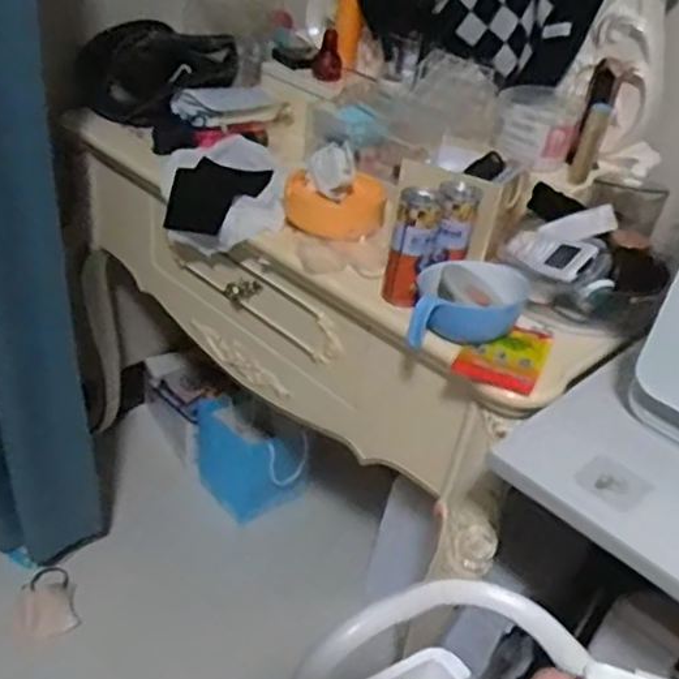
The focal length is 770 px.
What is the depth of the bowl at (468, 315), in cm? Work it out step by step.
Endpoints: (415, 302), (526, 302)
Physical size: about 12.3 cm
Apparent size = 526 - 415 = 111 px
Depth = focal length * physical size / apparent size = 770 * 12.3 / 111 = 85.3 cm
